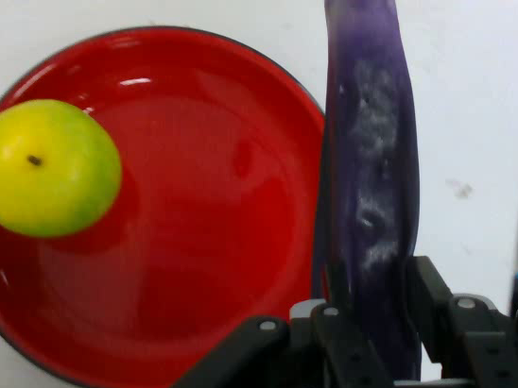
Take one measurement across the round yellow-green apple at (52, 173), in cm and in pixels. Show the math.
True span ≈ 8.1 cm
Edges: (52, 99), (52, 236)
Apparent span = 236 − 99 = 137 px
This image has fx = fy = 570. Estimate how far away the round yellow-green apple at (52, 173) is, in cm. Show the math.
Distance = focal length × true span / apparent span = 570 × 8.1 / 137 = 33.7 cm
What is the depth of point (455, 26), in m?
0.46
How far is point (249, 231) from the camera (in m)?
0.40
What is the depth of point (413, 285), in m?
0.18
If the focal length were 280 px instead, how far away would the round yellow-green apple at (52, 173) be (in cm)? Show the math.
Distance = focal length × true span / apparent span = 280 × 8.1 / 137 = 16.6 cm
